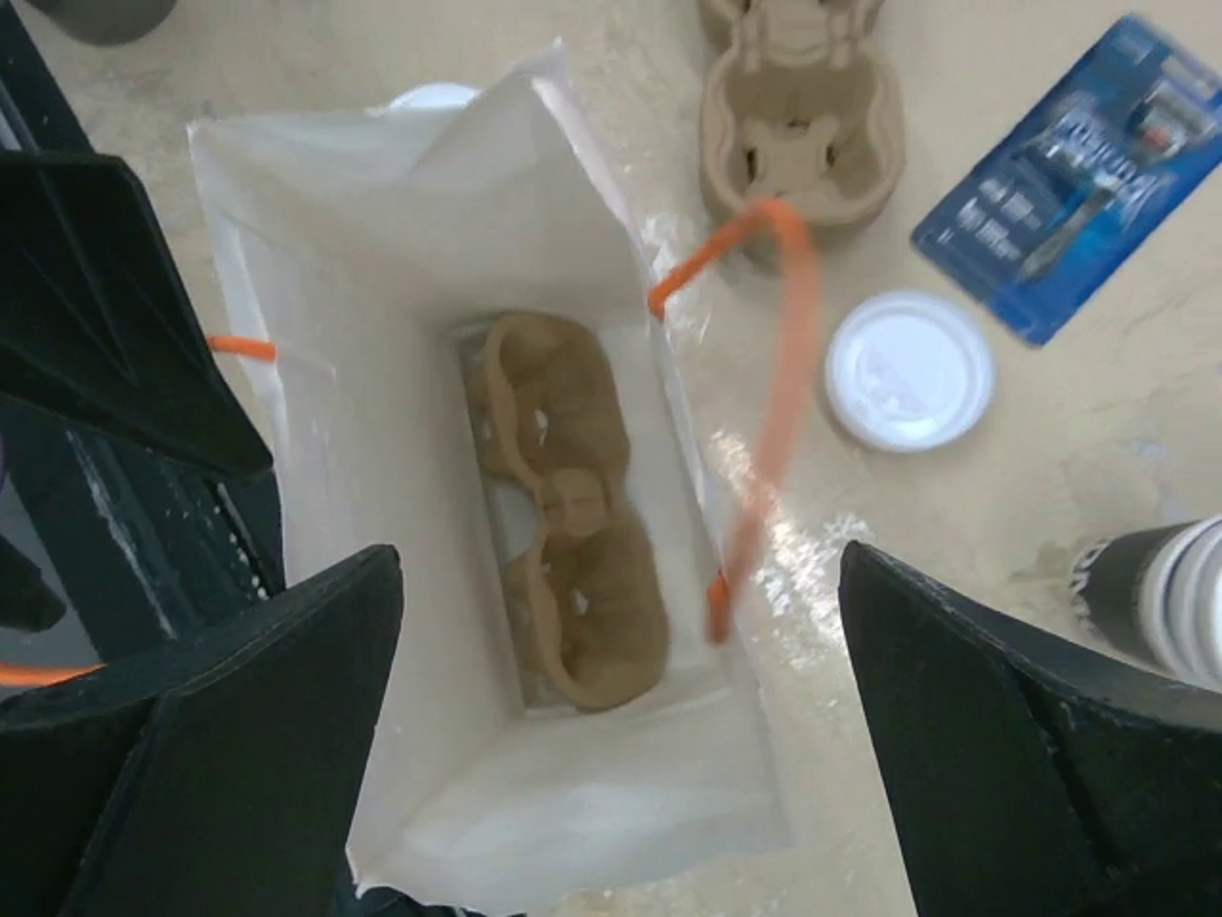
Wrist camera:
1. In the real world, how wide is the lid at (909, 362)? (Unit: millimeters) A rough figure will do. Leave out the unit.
95
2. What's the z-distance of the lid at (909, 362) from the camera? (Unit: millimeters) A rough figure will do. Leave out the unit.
434
